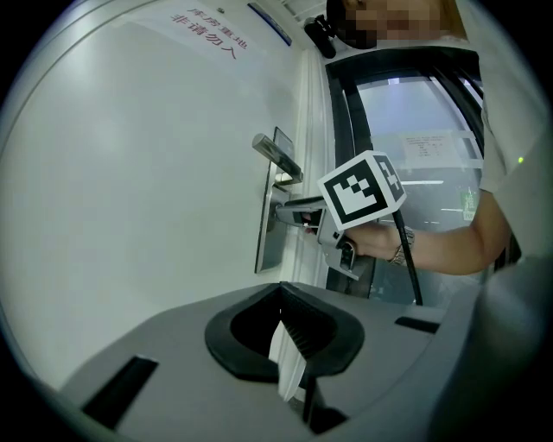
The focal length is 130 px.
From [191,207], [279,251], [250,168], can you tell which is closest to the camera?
[191,207]

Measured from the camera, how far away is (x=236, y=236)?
21.0 cm

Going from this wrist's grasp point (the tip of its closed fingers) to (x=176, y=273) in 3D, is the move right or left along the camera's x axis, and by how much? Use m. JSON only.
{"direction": "left", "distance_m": 0.139}

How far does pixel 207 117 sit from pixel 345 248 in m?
0.28

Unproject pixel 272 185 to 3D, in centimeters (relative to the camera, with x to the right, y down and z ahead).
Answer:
(-1.1, -7.2, 26.1)

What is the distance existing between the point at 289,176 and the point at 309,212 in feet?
0.35

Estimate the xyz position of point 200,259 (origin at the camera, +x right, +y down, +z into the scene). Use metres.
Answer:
(-0.109, 0.055, 0.164)

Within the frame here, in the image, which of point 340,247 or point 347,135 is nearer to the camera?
point 340,247

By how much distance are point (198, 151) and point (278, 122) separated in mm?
227

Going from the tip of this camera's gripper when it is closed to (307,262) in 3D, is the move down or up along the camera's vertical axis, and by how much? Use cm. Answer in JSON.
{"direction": "down", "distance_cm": 5.5}

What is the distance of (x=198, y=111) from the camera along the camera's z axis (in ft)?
0.47

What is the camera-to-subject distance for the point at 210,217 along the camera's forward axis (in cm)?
17.5

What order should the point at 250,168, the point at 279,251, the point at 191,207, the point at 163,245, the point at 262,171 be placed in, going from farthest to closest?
the point at 279,251, the point at 262,171, the point at 250,168, the point at 191,207, the point at 163,245

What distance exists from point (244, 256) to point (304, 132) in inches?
14.37

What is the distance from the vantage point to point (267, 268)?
10.16 inches

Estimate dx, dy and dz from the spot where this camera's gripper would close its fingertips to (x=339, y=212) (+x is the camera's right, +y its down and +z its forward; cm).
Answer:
(5.8, -6.1, 2.4)

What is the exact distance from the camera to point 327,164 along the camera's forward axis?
0.39 metres

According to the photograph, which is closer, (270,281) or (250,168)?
(250,168)

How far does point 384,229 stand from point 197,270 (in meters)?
0.26

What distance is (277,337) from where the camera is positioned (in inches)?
11.06

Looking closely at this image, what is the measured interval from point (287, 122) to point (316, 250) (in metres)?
0.36

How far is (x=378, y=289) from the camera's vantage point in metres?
0.48

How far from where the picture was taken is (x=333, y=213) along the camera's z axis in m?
0.14

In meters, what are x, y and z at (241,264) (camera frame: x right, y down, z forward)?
(-0.064, 0.078, 0.218)

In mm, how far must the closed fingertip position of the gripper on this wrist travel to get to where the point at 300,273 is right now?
219

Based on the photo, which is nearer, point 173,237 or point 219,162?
point 173,237

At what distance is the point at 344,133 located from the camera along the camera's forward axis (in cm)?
61.3
